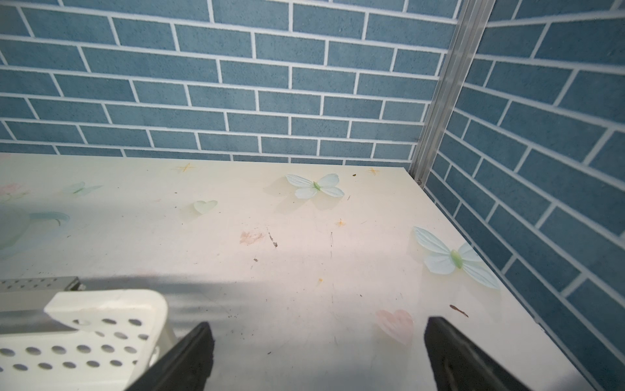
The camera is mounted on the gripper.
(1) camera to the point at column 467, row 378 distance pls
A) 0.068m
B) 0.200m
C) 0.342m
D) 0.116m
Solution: A)
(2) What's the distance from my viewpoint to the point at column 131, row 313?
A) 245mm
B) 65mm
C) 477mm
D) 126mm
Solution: D)
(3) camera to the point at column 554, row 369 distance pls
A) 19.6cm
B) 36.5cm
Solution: A)
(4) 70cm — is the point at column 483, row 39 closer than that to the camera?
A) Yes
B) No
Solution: A)
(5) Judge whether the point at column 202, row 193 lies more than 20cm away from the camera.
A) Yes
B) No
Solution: A)
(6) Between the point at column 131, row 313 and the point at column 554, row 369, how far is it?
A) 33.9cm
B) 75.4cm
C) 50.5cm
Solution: A)
